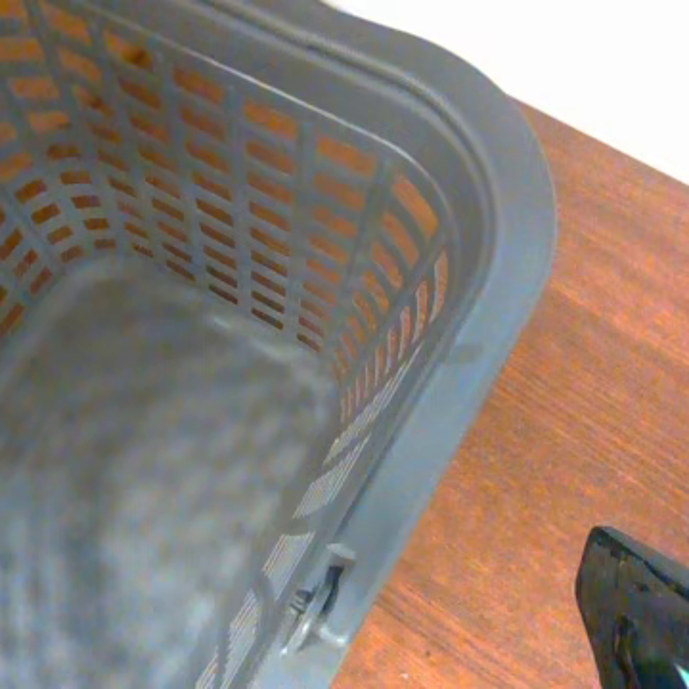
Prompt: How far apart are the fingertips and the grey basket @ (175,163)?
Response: 28.3 cm in a straight line.

